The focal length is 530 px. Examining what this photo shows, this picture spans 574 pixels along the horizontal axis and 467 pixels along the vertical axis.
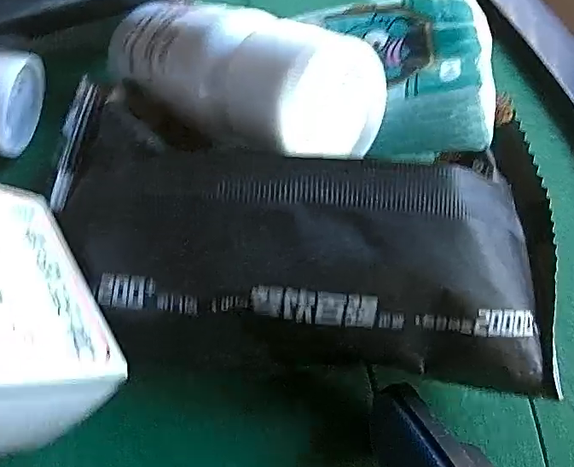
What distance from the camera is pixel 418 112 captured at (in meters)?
0.121

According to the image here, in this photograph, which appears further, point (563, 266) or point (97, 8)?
point (563, 266)

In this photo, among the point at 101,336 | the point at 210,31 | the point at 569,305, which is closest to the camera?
the point at 101,336

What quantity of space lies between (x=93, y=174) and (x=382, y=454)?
0.093 metres

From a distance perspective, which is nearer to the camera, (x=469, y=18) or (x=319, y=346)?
(x=319, y=346)

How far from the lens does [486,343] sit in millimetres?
107

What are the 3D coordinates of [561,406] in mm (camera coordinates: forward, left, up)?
(136, -85, -49)

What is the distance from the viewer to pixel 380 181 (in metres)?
0.107

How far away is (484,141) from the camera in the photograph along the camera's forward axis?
0.124m

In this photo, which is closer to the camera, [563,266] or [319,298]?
[319,298]

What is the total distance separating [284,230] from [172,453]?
5.5cm

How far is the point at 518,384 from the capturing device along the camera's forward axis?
111 millimetres

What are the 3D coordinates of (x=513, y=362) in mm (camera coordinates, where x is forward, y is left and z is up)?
(109, -53, -28)

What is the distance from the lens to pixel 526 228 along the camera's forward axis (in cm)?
12.2

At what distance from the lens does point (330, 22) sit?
5.51 inches

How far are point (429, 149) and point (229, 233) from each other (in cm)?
5.6

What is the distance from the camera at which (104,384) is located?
0.088 metres

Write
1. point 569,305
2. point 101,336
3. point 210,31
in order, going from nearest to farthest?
point 101,336
point 210,31
point 569,305

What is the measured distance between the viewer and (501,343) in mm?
108

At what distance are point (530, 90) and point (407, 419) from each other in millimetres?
179

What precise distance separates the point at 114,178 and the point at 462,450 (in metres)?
0.093

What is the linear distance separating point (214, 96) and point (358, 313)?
5.4cm

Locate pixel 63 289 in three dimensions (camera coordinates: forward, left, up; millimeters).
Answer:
(92, 42, -11)
